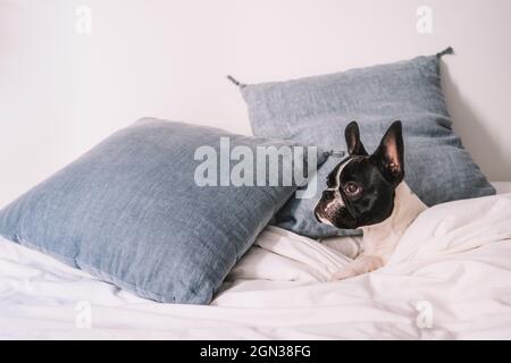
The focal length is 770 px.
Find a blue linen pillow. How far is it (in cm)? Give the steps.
Pixel: (373, 118)
Endpoints: (248, 107), (477, 166)
Size in the image = √((477 - 248)² + (166 - 107)²) = 236 px
Real size ≈ 49.8 cm
Distance = focal length · real size / size in the image = 770 · 49.8 / 236 = 162.5 cm
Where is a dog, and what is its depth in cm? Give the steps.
Pixel: (370, 199)
Endpoints: (365, 272), (394, 121)
Size in the image = √((394 - 365)² + (272 - 121)²) = 154 px
Real size ≈ 26.8 cm
Distance = focal length · real size / size in the image = 770 · 26.8 / 154 = 134.0 cm
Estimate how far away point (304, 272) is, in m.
1.315
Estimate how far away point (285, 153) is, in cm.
145.7
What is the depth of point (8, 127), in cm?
181.0
